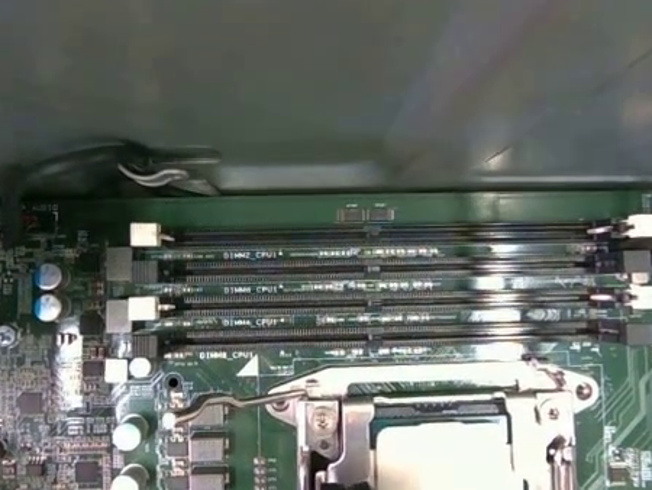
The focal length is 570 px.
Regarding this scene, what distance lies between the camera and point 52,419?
0.551ft

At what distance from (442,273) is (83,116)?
0.11 meters

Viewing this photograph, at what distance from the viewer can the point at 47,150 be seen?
130 millimetres

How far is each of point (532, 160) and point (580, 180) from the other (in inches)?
1.42

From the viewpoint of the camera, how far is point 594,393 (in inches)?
6.97

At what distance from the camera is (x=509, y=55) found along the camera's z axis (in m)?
0.09

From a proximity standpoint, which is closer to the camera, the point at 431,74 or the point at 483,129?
the point at 431,74

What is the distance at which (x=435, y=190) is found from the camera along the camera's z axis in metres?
0.18

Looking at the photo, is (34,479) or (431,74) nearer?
(431,74)

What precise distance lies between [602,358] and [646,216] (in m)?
0.05

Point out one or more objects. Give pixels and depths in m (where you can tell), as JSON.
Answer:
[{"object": "silvery cpu cover", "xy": [326, 437], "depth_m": 0.167}, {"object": "thin wire locking lever", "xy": [226, 399]}]

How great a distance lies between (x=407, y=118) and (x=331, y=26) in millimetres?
41

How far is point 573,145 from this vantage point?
13.7 centimetres

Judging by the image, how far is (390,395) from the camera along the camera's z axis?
0.564 feet

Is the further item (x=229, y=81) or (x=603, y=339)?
(x=603, y=339)

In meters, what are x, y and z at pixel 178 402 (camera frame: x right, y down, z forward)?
(-0.044, 0.047, 0.170)

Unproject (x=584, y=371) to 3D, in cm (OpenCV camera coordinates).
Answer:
(8.1, 4.0, 17.8)

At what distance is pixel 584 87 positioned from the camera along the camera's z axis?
0.326 ft
